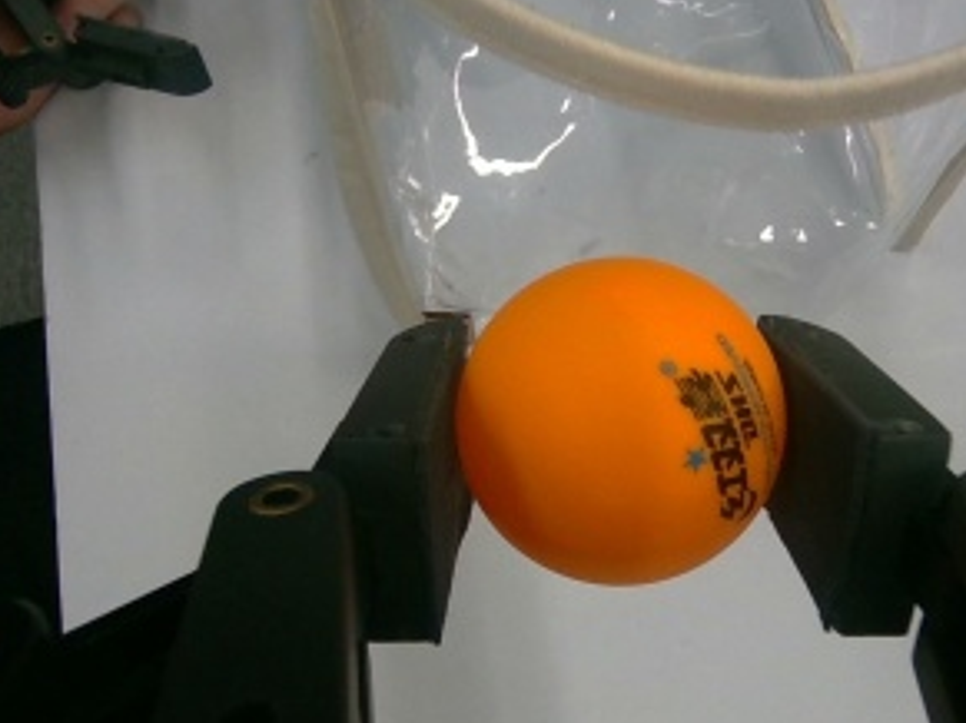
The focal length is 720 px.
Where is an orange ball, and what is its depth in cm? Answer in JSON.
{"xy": [622, 419], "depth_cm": 8.4}
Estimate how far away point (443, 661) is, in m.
0.29
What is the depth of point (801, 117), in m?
0.11
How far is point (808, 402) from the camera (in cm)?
9.0
